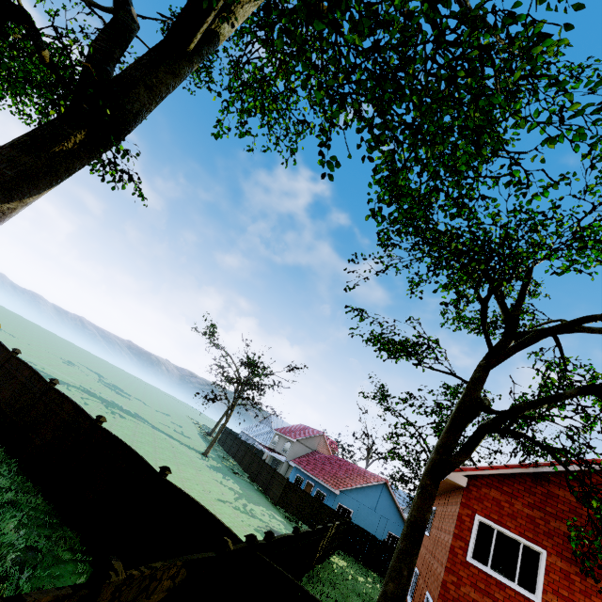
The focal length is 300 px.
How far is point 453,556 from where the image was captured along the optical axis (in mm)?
9930

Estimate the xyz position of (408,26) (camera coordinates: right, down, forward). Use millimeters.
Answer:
(1098, -2795, 3068)

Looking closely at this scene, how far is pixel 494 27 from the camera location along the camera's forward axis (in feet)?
19.7

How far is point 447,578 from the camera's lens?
9.68 meters

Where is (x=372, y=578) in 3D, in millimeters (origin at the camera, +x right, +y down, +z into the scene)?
(5188, 20041, 21703)

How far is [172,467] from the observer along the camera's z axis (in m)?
20.7

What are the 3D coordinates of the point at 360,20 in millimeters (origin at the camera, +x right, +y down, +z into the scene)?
(493, -2319, 2486)

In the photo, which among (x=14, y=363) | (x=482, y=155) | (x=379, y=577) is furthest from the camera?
(x=379, y=577)

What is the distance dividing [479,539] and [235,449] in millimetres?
39185

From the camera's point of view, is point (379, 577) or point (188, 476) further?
point (379, 577)

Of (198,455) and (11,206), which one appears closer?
(11,206)

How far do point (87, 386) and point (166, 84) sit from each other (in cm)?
3796

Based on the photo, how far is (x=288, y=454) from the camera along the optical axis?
4619 centimetres

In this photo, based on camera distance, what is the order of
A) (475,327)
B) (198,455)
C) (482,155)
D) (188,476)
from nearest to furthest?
(482,155) → (475,327) → (188,476) → (198,455)

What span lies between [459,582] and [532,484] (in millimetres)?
4061

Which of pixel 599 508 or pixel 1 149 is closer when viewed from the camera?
pixel 1 149

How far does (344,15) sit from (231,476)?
3471 centimetres

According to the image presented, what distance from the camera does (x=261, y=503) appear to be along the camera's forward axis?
25.6 meters

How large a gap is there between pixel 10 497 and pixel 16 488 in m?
1.08

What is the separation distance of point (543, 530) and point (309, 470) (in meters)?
28.3

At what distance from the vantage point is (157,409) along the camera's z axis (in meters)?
50.3

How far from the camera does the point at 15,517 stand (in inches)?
303

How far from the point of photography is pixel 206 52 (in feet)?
20.5
